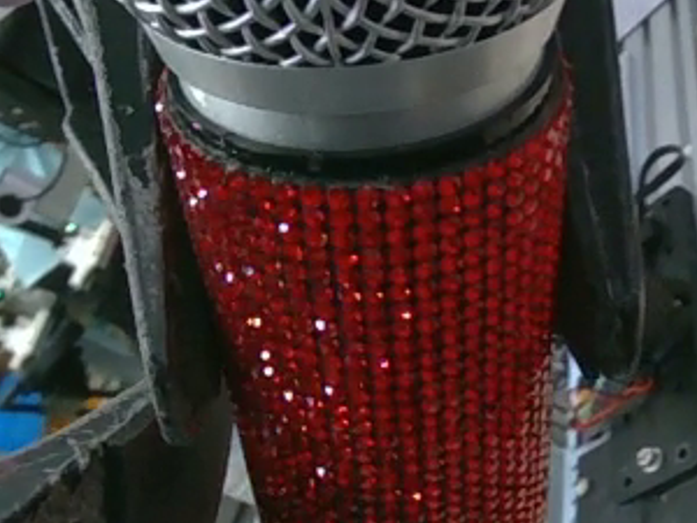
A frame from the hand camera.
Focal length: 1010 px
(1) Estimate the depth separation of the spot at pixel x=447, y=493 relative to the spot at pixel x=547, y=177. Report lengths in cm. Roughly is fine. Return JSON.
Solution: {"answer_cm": 2}
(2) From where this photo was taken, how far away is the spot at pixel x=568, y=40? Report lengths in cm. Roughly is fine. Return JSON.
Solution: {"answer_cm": 9}
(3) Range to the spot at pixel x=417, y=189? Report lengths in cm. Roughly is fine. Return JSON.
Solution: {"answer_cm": 8}
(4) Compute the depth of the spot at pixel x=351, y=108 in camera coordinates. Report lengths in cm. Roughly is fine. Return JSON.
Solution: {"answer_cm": 8}
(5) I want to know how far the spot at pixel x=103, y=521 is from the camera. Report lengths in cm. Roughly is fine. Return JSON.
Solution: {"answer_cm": 10}
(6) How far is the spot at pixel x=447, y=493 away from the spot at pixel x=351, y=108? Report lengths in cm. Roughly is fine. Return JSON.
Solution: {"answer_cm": 5}
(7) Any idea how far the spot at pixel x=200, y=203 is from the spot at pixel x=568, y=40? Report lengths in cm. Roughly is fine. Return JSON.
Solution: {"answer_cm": 4}
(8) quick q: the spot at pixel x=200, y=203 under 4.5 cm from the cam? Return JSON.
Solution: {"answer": false}
